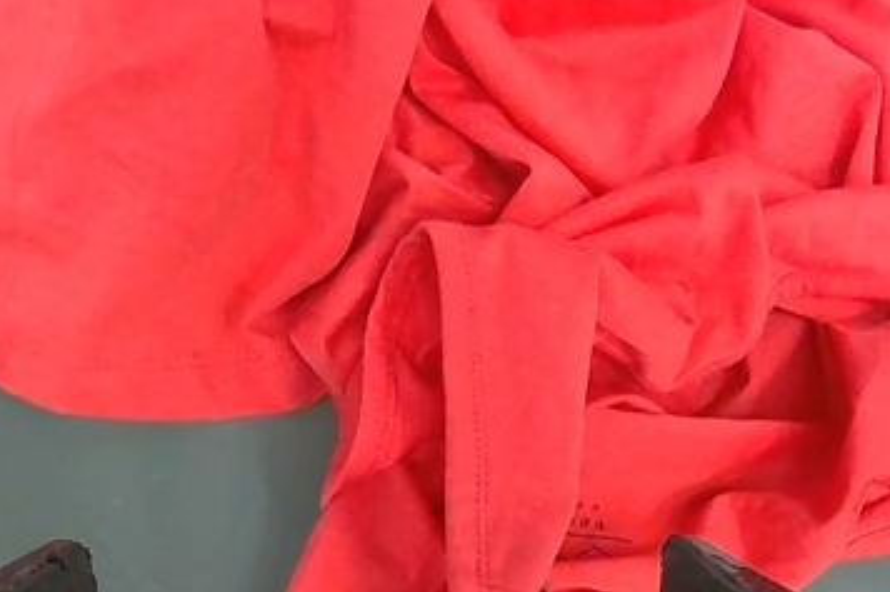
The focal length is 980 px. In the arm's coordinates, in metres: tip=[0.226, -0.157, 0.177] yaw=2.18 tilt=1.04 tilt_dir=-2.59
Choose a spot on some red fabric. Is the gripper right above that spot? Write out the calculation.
Red fabric: at (611, 161)
Spot straight below the gripper: (325, 581)
Error right in the image ~ 0.081 m
Error up in the image ~ 0.123 m
Image right, in the arm's axes = (cos(yaw), sin(yaw)) = (cos(2.18), sin(2.18)) = (-0.572, 0.820)
Image up, in the arm's axes = (-sin(yaw), cos(yaw)) = (-0.820, -0.572)
Move = error right * image right + error up * image up = 0.081 * (-0.572, 0.820) + 0.123 * (-0.820, -0.572) = (-0.147, -0.004) m
New position = tip + move = (0.226, -0.157) + (-0.147, -0.004) = (0.079, -0.161) m
Length of the move = sqrt((-0.147)**2 + (-0.004)**2) = 0.147 m
Lined up (within 0.02 m)? 0.147 >= 0.02, so no
